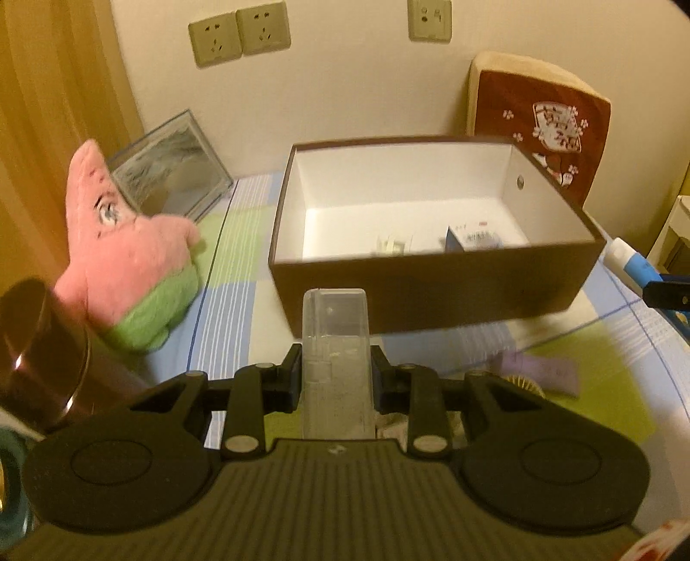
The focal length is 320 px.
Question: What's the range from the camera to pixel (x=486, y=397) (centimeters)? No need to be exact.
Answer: 8 cm

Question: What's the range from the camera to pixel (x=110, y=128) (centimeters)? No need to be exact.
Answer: 38 cm

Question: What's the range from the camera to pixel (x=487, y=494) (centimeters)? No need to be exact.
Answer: 4 cm

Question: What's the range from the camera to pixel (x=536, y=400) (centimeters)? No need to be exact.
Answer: 7 cm

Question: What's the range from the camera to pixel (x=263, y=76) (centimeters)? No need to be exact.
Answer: 48 cm

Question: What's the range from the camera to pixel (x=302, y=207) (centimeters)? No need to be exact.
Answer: 47 cm

